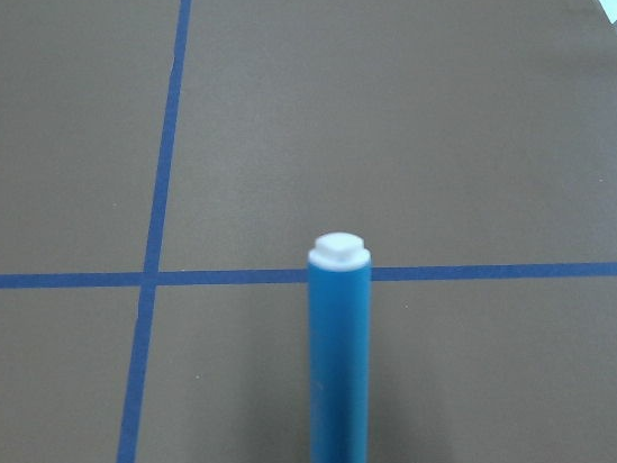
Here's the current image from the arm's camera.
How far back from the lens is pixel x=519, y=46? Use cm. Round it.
~48 centimeters.
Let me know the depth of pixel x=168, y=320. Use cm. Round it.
~32 centimeters.
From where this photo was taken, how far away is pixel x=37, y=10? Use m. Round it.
~0.48 meters.
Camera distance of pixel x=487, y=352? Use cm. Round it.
~32 centimeters.
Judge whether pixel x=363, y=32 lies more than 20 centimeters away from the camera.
Yes.
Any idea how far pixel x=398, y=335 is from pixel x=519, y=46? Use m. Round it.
~0.31 meters.
